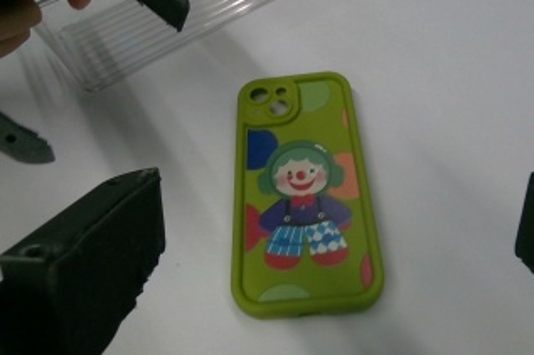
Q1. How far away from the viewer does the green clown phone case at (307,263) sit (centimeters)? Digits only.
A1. 18.2

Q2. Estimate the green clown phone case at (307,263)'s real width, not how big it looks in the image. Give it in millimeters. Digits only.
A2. 73

